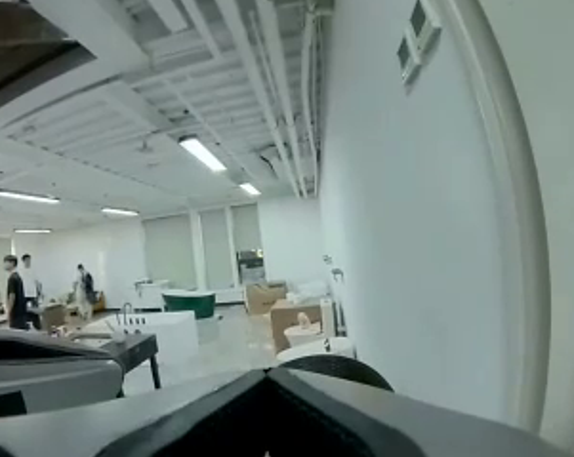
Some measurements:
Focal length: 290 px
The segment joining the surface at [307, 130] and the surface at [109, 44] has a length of 1.9 m.
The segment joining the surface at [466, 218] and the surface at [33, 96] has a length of 2.5 m.
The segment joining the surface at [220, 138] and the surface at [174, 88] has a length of 1.0 m.
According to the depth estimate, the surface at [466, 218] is 0.4 m from the camera.
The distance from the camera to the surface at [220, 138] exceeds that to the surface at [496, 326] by 2.7 m.
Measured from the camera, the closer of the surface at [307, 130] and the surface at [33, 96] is the surface at [33, 96].
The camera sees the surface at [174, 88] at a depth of 2.1 m.
